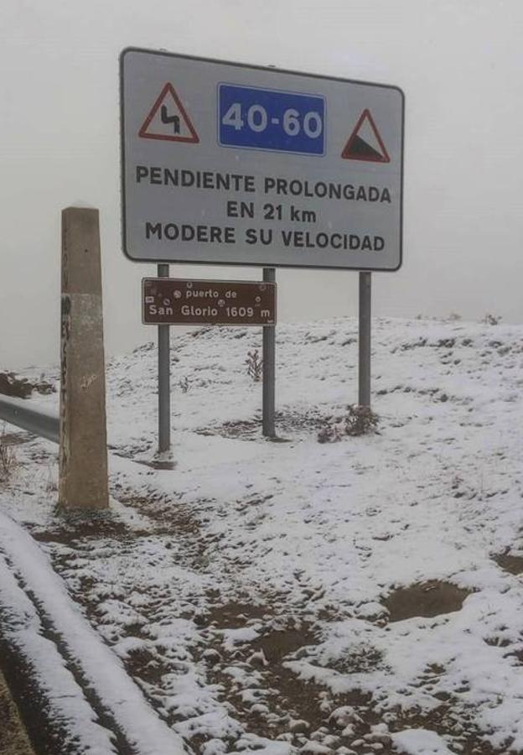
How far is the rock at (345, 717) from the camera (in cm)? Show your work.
Edge pixels: (329, 721), (358, 714)
Actual size ≈ 13.8 cm
Size in pixels = √((358 − 329)² + (721 − 714)²) = 30 px
Focal length ≈ 660 px
Depth = focal length × actual size / size in pixels = 660 × 13.8 / 30 = 303.6 cm
